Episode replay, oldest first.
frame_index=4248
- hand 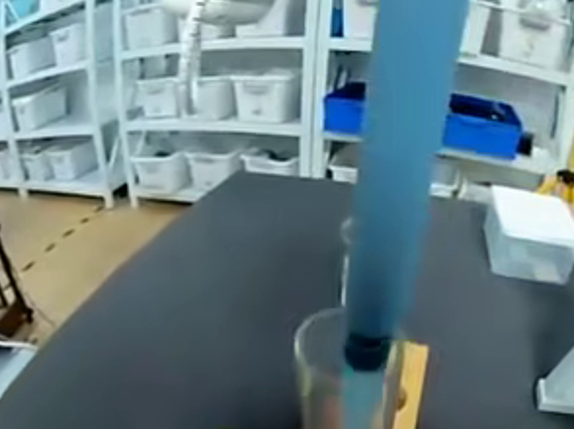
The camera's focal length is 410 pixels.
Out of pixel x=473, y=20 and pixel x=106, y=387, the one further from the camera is pixel x=473, y=20.
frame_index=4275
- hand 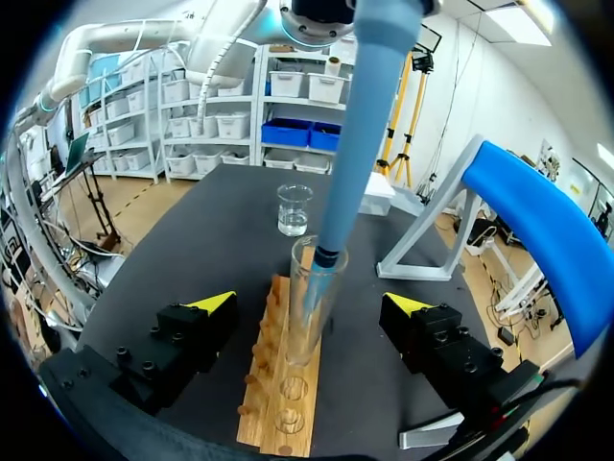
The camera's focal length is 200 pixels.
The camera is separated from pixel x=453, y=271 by 1 foot.
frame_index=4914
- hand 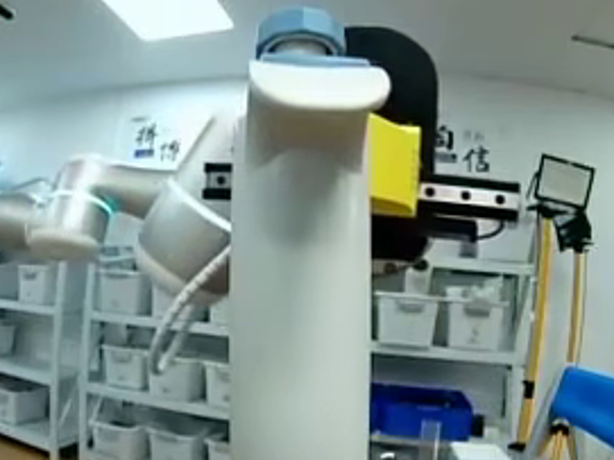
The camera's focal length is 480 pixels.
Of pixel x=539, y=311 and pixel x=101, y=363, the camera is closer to pixel x=539, y=311.
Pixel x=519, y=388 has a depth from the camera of 8 feet.
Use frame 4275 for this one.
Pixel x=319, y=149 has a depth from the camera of 5 feet.
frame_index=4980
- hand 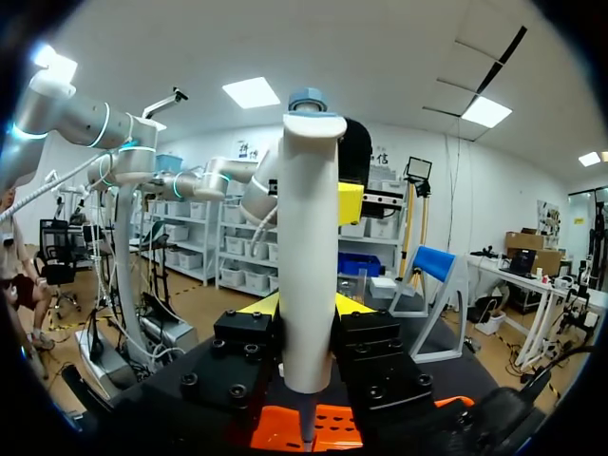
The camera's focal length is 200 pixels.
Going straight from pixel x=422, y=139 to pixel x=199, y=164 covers 13 feet.
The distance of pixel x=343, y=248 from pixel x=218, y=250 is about 6 feet.
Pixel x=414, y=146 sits 8 feet from the camera.
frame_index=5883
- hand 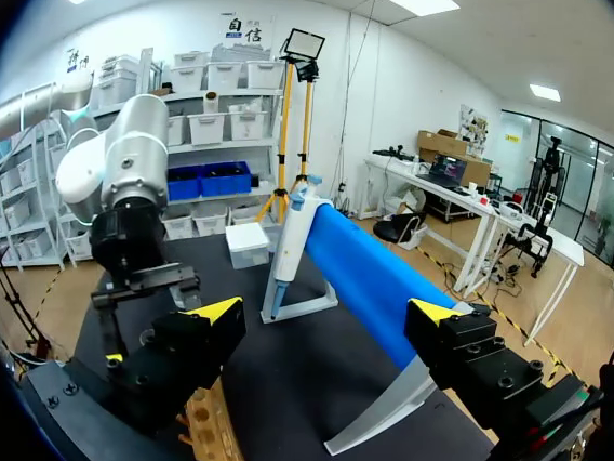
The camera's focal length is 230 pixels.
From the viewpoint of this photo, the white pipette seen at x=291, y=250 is 1 foot away.
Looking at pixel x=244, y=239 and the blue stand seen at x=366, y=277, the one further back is pixel x=244, y=239.
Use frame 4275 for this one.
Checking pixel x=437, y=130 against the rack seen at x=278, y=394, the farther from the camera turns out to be pixel x=437, y=130.
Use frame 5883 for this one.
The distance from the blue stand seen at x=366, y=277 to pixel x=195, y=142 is 6 feet.
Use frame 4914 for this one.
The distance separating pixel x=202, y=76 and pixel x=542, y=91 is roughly 7 feet.
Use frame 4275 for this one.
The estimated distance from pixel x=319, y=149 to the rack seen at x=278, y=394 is 6 feet.
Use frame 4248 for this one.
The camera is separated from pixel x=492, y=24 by 5 feet.
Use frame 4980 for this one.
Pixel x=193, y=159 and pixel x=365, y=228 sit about 11 feet from each other.
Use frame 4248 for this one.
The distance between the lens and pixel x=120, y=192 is 9 feet.
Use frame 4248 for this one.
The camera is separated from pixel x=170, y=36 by 7 feet.
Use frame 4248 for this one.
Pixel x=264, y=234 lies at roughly 2 feet from the camera.
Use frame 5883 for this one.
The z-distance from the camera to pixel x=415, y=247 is 7 feet.
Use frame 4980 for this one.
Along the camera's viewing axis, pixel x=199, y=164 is 11 feet out.
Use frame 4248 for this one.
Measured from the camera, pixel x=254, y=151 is 7 feet away.
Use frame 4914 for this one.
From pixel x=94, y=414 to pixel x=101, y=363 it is 1 foot.
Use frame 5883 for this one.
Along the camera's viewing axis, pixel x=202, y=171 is 7 feet out.
